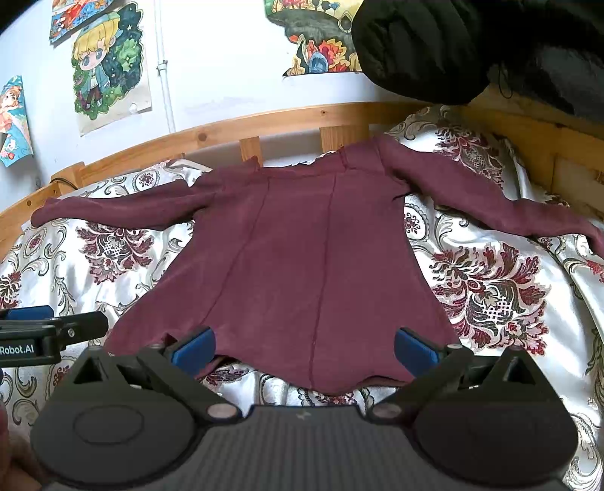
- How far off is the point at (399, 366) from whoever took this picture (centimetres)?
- 22.1 cm, roughly.
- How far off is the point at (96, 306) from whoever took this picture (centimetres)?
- 30.7 cm, roughly.
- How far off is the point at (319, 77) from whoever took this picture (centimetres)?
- 58.8 cm, roughly.
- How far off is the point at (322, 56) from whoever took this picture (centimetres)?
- 56.0 cm, roughly.
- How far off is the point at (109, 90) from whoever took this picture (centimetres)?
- 50.2 cm, roughly.
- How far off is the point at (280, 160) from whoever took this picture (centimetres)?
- 64.7 cm, roughly.
